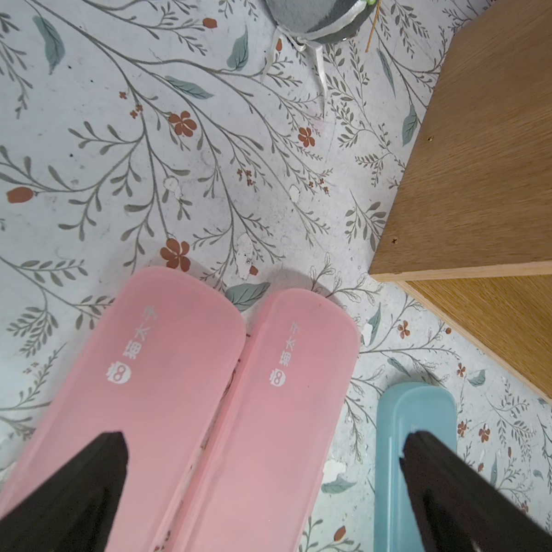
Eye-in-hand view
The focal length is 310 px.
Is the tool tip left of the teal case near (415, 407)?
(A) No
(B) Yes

(B)

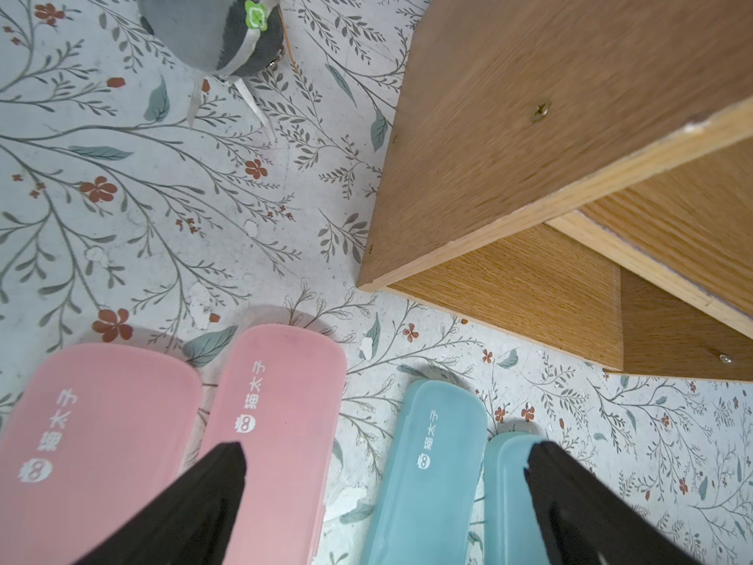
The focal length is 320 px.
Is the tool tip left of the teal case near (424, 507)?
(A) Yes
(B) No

(A)

